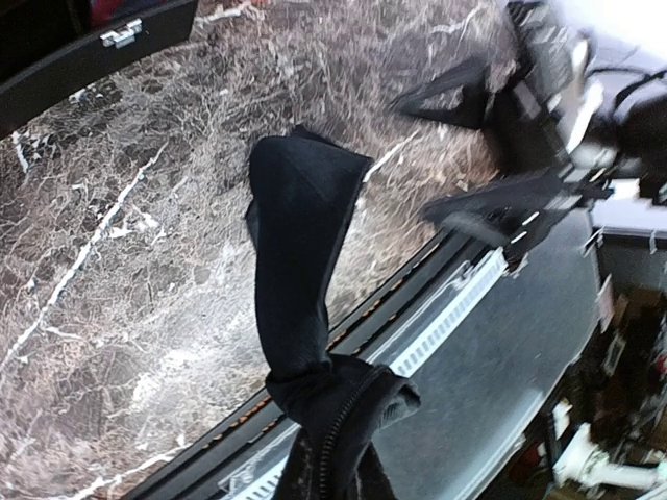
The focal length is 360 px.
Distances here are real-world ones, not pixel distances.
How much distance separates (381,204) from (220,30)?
24.6 centimetres

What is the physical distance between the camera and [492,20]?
45.4cm

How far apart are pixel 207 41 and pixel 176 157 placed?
0.12 meters

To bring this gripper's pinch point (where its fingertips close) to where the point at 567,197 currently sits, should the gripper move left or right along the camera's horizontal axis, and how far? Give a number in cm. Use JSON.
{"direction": "right", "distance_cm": 13.6}

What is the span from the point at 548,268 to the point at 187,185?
0.59 metres

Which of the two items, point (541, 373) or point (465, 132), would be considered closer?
point (465, 132)

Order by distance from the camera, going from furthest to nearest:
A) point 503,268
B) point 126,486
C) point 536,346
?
point 536,346, point 503,268, point 126,486

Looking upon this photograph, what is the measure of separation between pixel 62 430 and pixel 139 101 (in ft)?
1.04

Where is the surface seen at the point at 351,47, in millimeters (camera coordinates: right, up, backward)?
(30, 224, -349)

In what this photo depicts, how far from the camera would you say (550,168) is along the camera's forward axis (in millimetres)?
177

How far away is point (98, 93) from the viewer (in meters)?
0.25

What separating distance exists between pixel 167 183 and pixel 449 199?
22.8 centimetres

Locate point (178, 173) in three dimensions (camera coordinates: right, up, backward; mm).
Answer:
(-126, 67, -288)

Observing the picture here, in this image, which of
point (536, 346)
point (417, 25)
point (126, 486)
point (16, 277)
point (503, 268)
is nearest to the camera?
point (16, 277)

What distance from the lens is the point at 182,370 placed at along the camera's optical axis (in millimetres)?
303

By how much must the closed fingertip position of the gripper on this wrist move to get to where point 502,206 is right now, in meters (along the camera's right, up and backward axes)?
(0.094, 0.078, -0.084)

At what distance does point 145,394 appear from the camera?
0.944 ft

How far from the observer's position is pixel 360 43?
0.35 meters

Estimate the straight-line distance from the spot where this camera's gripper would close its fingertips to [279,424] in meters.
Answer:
0.29

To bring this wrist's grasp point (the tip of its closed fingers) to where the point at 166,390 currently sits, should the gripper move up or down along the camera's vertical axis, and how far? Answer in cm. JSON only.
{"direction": "down", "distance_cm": 7.6}

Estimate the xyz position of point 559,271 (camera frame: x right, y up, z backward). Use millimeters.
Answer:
(441, -37, -574)

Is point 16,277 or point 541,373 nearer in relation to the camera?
point 16,277

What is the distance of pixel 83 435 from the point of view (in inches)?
10.23

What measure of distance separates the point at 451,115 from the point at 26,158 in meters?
0.36

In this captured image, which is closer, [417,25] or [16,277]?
[16,277]

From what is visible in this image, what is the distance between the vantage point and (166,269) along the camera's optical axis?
0.29m

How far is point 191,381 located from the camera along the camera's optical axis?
307mm
